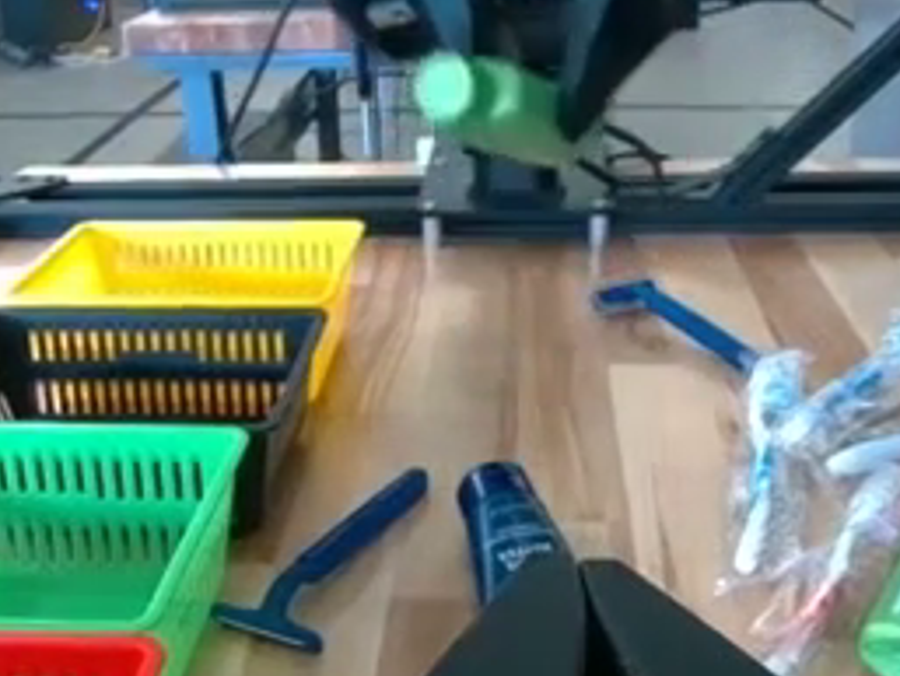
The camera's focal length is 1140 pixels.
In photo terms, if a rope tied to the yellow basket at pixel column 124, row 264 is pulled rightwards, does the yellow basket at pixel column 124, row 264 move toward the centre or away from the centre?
toward the centre

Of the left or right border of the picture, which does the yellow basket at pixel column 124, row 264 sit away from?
right

